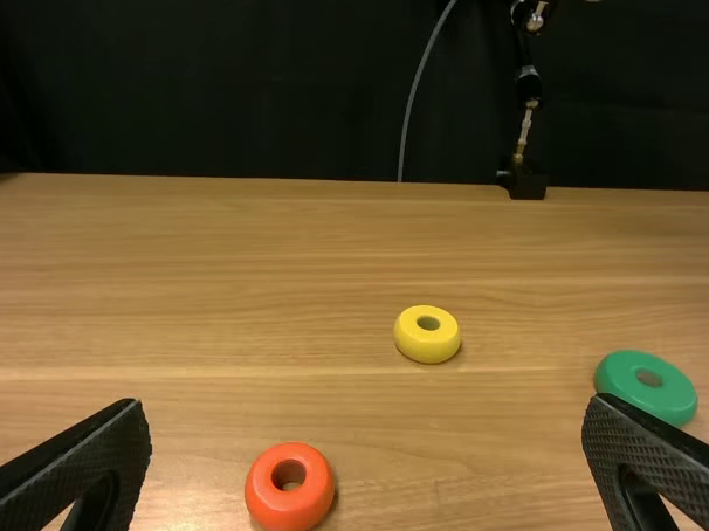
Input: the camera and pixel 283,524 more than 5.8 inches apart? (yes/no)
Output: Yes.
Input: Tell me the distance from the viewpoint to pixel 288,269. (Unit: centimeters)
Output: Its depth is about 41.4 centimeters.
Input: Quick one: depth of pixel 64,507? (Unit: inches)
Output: It's about 2.4 inches away.
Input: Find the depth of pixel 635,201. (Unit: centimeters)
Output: The camera is 60.8 centimeters from pixel 635,201.
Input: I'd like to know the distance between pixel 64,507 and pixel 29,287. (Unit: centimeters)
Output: ~38.4 centimeters
